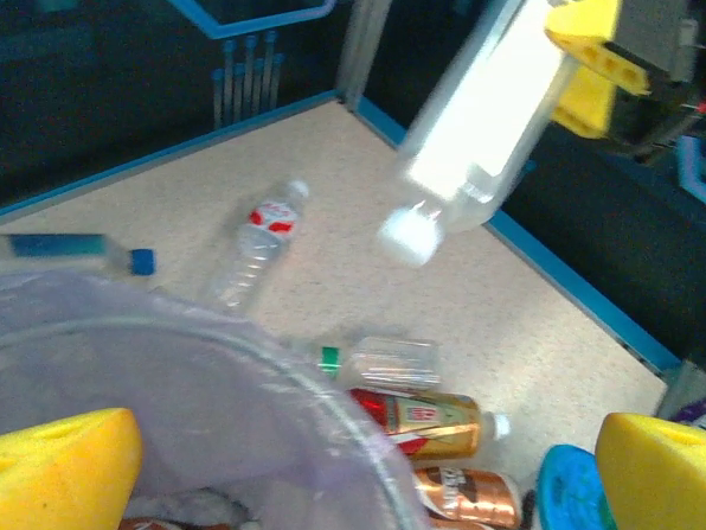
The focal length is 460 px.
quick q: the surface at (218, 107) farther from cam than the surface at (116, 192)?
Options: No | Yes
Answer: Yes
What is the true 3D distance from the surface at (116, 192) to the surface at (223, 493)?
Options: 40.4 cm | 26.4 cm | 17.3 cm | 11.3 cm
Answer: 40.4 cm
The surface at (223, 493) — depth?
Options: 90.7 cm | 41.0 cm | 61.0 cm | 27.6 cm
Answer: 41.0 cm
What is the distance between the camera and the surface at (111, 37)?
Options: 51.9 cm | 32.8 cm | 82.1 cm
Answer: 51.9 cm
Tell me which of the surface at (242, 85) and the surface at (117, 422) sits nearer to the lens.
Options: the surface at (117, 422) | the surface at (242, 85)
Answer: the surface at (117, 422)
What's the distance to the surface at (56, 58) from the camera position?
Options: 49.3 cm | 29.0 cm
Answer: 49.3 cm
